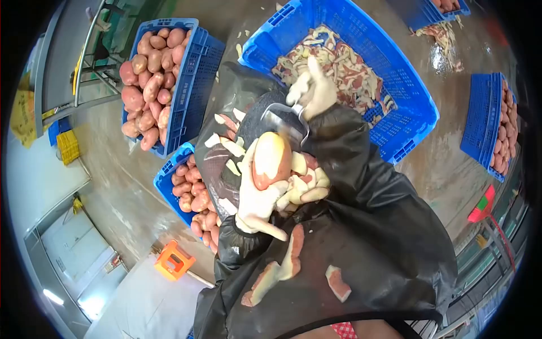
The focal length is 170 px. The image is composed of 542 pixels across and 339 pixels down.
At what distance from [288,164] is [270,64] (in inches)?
20.53

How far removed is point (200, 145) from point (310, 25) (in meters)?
0.644

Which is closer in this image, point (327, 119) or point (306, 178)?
point (327, 119)

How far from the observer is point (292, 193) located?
337 millimetres

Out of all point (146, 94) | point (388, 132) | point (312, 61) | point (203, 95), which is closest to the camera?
point (312, 61)

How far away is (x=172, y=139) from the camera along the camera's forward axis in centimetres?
64.3

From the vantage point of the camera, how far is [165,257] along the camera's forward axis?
136.9cm

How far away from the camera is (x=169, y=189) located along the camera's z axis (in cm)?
75.4

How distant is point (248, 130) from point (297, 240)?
0.719 feet

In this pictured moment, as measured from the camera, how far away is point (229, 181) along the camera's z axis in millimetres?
420

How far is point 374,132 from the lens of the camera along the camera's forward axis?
2.102 feet

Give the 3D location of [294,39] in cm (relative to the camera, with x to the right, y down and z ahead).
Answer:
(9.2, -51.6, 55.9)

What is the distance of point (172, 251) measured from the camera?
4.539 feet

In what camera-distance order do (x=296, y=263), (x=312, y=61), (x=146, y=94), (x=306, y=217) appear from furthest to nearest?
(x=146, y=94) → (x=306, y=217) → (x=312, y=61) → (x=296, y=263)

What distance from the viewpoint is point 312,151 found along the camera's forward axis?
0.330m

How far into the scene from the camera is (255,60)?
19.13 inches

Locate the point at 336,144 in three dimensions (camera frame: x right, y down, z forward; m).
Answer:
(0.111, -0.038, 0.282)

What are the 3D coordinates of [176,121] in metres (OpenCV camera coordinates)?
(-0.390, -0.183, 0.617)

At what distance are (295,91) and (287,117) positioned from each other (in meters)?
0.060

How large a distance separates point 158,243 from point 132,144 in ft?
4.175

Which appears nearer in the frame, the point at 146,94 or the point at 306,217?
the point at 306,217

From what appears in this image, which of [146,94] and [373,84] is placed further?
[373,84]

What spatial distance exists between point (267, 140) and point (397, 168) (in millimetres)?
780
